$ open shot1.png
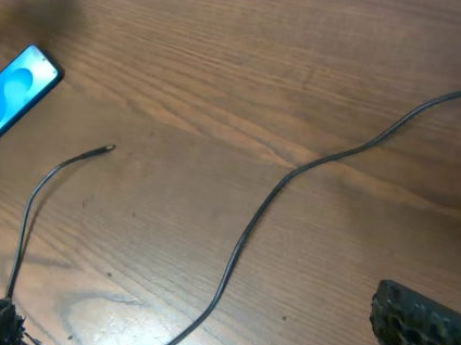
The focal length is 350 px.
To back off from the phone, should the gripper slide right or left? Right.
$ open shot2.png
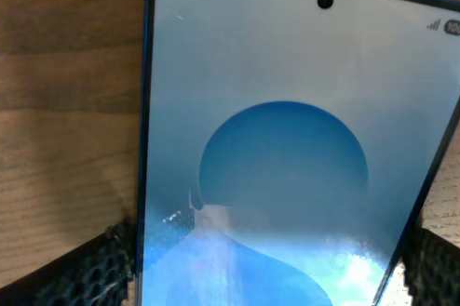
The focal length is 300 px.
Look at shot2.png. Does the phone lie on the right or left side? Right.
